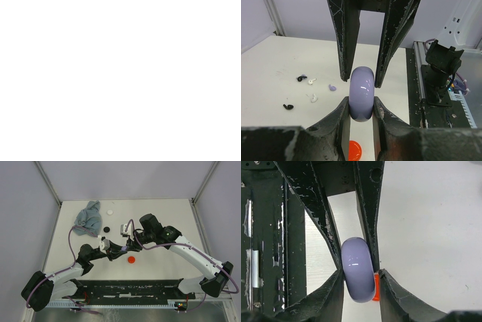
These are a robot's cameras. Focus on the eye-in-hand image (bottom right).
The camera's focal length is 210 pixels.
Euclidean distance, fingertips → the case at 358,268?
about 0.3 in
